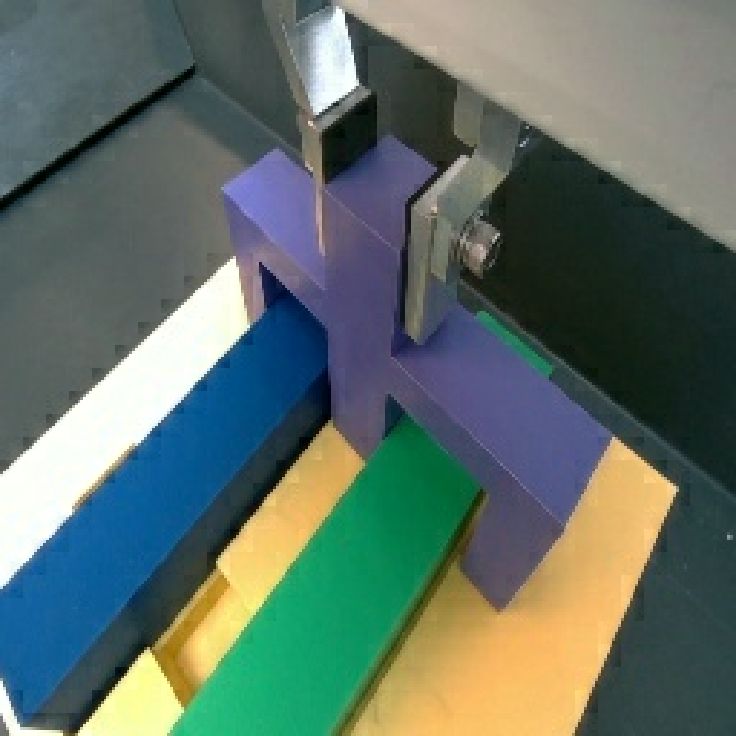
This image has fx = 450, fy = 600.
Check whether pixel (150,616) lies at a greater depth than pixel (119,110).
a. Yes
b. No

b

What's the depth to pixel (211,559)?
a. 2.1 in
b. 7.4 in
c. 3.2 in
d. 4.9 in

b

Depth of pixel (682,449) from the viewer?
a. 20.2 in
b. 2.5 in
c. 5.0 in
d. 10.0 in

d

What's the distance to pixel (334,539) from the camera position?
a. 4.0 in
b. 6.2 in

b

At what distance from the camera does pixel (283,562) appear?
a. 7.2 in
b. 5.0 in

a

Please report the distance between the lens and pixel (349,214).
a. 2.6 in
b. 5.1 in
c. 1.3 in

b

